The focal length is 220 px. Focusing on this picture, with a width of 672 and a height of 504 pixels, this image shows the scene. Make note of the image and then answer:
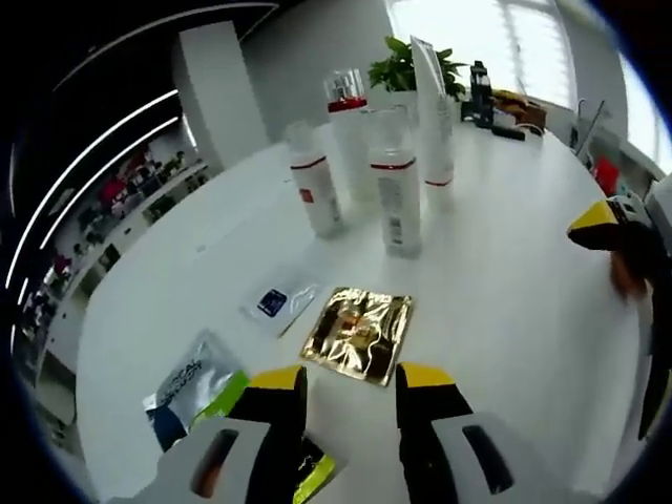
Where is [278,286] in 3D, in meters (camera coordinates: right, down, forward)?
(-0.061, 0.019, 0.194)

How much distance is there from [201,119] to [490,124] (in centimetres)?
259.2

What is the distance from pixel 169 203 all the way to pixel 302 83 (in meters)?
2.584

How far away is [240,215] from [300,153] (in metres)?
0.206

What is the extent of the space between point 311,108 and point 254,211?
2.696m

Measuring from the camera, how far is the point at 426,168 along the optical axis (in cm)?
20.7

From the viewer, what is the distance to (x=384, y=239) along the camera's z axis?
0.191 meters

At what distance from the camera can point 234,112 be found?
5.980ft

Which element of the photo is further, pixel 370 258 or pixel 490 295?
pixel 370 258

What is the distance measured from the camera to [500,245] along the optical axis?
0.567 ft

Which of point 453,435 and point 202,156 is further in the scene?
point 202,156

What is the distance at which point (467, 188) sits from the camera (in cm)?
25.6

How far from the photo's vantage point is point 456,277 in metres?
0.160

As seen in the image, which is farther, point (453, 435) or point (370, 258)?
point (370, 258)

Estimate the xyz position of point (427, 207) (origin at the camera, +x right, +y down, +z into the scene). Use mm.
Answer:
(93, -66, 238)

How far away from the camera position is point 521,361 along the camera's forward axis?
99 mm

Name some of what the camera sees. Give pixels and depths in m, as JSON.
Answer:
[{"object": "red-banded bottle", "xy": [316, 187], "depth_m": 0.194}, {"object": "tall white tube", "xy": [433, 105], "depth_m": 0.153}, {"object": "dark blue label", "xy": [279, 305], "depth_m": 0.178}, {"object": "red-capped bottle", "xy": [348, 126], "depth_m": 0.213}, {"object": "white round table", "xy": [504, 305], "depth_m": 0.131}]

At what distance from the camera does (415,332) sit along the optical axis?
137 mm
